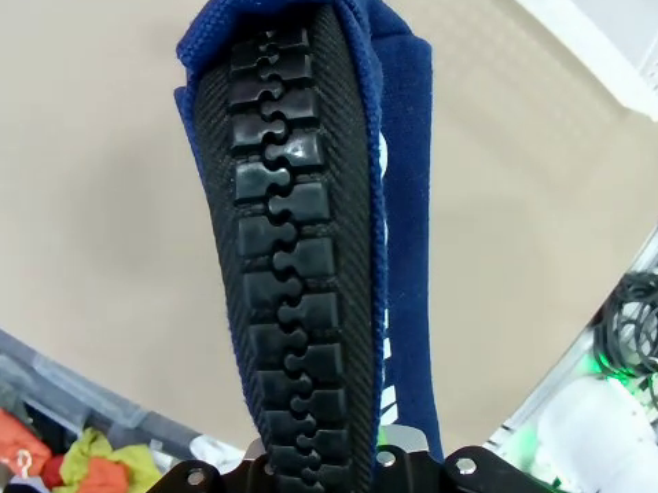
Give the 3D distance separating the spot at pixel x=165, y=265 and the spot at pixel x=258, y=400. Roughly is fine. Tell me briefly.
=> Just about 12 in.
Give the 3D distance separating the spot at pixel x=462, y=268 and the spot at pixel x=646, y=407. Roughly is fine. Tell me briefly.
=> Just about 17 in.
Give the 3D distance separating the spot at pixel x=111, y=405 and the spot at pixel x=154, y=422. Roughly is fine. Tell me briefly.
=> Just about 6 in.
